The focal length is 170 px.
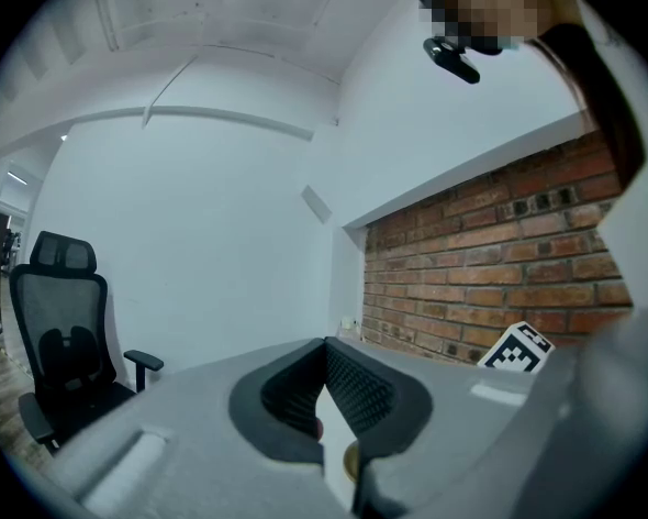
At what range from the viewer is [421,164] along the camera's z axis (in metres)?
0.443

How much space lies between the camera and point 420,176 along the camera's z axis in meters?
0.447

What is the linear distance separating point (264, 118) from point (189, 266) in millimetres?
1006

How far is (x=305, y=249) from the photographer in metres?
0.953

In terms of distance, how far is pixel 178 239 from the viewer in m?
0.688

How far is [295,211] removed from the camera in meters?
0.952

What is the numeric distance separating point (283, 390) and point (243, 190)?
993mm

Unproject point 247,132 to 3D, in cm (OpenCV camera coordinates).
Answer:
(-49.2, -81.6, 85.7)

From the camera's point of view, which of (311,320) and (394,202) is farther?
(311,320)

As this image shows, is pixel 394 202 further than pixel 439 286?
Yes

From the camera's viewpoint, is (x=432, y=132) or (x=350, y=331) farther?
(x=350, y=331)

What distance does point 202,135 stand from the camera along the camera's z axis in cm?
74.5

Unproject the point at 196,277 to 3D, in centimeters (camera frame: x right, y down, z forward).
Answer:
(-64.0, 9.2, 71.0)

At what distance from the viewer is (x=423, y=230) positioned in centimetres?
58.8

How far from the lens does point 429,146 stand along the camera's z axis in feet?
1.335

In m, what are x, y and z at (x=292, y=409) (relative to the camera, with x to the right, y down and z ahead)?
(-0.016, 0.077, 0.067)

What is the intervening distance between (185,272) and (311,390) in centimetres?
91.6

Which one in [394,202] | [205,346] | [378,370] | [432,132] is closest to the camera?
[378,370]

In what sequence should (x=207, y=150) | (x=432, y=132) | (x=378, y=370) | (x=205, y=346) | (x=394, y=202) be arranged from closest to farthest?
(x=378, y=370) → (x=432, y=132) → (x=394, y=202) → (x=205, y=346) → (x=207, y=150)

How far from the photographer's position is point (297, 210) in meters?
0.956

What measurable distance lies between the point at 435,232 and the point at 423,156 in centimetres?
26.9

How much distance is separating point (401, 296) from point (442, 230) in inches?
12.21

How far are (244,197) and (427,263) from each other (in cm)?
94.6
